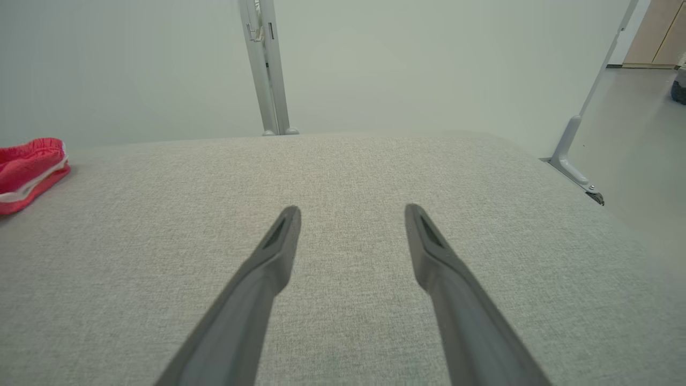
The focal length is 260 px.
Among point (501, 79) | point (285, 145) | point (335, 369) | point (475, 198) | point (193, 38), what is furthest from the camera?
point (501, 79)

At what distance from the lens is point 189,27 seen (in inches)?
21.80

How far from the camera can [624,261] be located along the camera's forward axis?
8.69 inches

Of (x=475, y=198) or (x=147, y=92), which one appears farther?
(x=147, y=92)

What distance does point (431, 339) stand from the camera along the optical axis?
6.65 inches

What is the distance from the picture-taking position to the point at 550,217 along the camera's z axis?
263mm

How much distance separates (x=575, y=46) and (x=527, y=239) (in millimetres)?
814

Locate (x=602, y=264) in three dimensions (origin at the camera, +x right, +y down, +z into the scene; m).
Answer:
(0.225, 0.061, 0.218)

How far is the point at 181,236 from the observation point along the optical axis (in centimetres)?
23.6

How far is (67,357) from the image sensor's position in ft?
0.515

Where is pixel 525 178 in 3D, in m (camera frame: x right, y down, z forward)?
(0.228, -0.018, 0.322)

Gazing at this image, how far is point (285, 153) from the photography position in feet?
1.173

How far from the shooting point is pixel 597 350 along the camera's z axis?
16.3cm

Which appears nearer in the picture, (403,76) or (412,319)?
(412,319)

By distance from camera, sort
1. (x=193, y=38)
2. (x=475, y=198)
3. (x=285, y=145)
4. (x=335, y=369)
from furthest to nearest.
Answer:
(x=193, y=38)
(x=285, y=145)
(x=475, y=198)
(x=335, y=369)

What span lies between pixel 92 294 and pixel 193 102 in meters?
0.576

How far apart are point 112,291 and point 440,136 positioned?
0.425 meters

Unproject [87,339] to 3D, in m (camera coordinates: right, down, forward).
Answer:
(-0.171, 0.098, 0.167)

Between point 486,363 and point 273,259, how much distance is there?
62 millimetres

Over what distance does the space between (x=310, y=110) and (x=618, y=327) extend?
26.87 inches

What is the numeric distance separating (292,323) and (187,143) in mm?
336

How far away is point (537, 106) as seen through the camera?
2.664 ft
